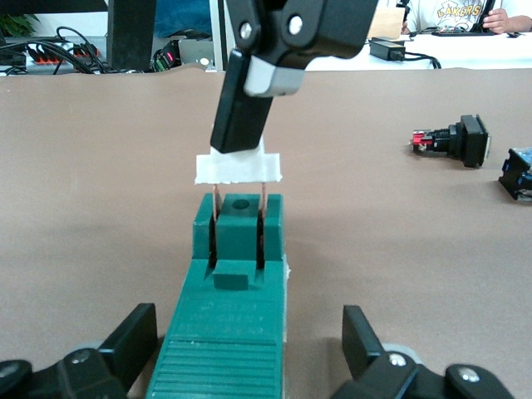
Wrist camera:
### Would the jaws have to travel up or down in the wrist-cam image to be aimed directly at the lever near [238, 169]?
Up

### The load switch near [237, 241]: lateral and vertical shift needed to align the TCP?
Left: 0.4 centimetres, up: 4.7 centimetres

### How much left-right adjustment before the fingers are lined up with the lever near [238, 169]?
Left: 0.3 centimetres

